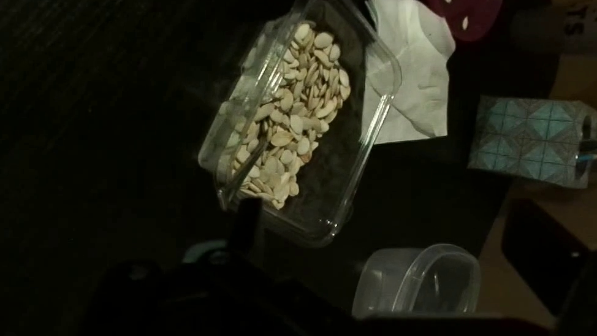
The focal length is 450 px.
Find the depth of the spot at pixel (394,218). (Unit: centimetres)

54.6 cm.

The spot at pixel (51,45) from the spot at pixel (394,218), distance? (Unit: centimetres)

40.8 cm.

Given the spot at pixel (368,110) and the spot at pixel (147,221), return the one closer to the camera.

The spot at pixel (147,221).

In terms of depth, which comes first from the camera: the spot at pixel (51,45) or the spot at pixel (192,67)?

The spot at pixel (51,45).

Distance from camera to the spot at pixel (89,186): does it exceed 40 cm?

No.

